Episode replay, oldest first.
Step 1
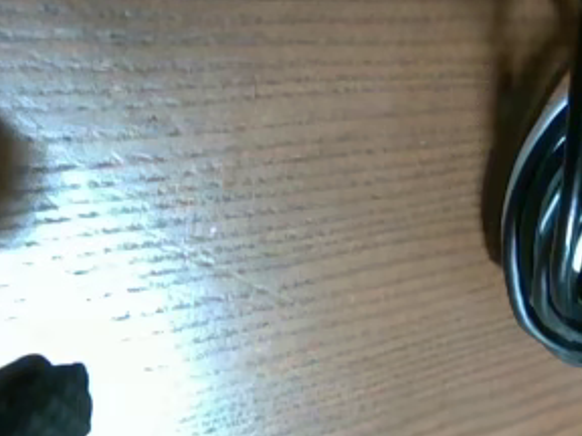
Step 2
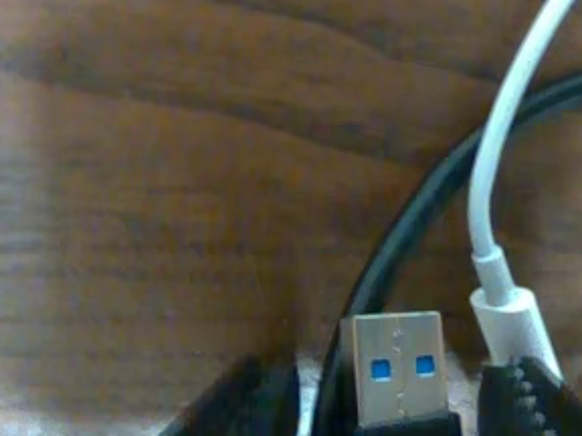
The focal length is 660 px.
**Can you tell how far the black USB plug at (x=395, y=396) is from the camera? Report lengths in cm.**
8.6

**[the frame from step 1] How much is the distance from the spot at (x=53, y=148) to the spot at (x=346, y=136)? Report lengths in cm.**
5.5

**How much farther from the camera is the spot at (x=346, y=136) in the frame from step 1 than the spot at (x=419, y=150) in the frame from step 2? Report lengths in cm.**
4.2

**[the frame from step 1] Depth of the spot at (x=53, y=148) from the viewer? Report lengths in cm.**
11.4

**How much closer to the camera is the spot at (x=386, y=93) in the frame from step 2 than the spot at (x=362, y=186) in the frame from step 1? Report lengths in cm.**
5.2

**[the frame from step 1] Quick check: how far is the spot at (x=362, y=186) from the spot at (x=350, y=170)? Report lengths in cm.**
0.6

